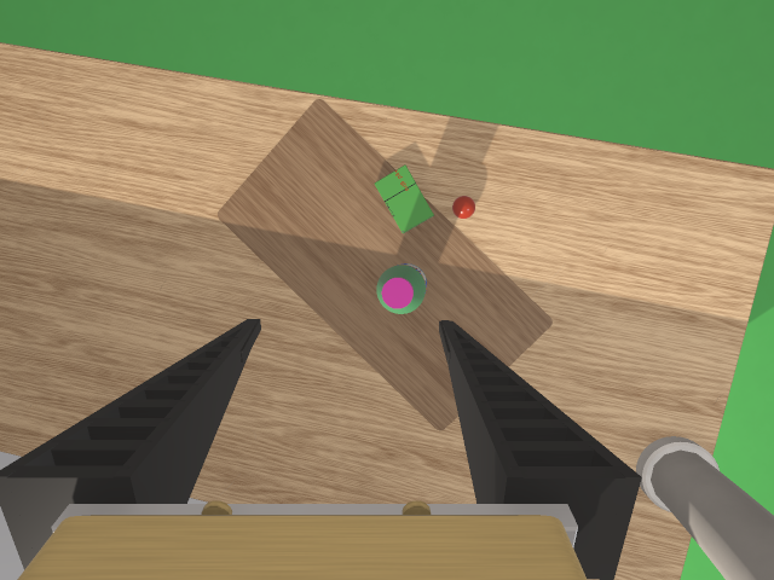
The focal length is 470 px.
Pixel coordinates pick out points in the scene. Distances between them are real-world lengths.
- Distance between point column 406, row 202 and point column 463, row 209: 0.070 meters
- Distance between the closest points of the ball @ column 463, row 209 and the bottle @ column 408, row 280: 0.078 meters
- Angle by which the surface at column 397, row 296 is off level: 0°
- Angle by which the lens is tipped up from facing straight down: 7°
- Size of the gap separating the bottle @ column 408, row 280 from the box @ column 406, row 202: 0.038 meters
